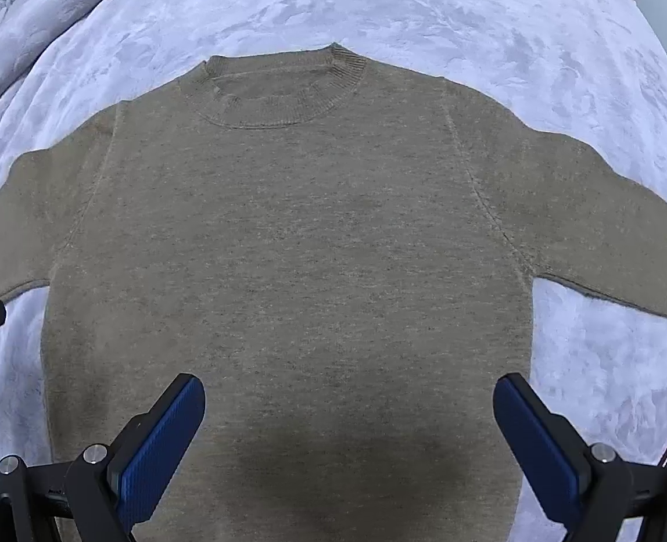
What's the camera's distance to the sweater at <286, 252>, in cm? A rough figure will do.
Answer:
26 cm
How far does the camera sit from the spot at pixel <351, 91>, in cm? A rough figure will do.
Answer:
29 cm
What's nearer the camera in this picture, the spot at pixel <503, 13> or the spot at pixel <580, 171>?
Answer:
the spot at pixel <580, 171>
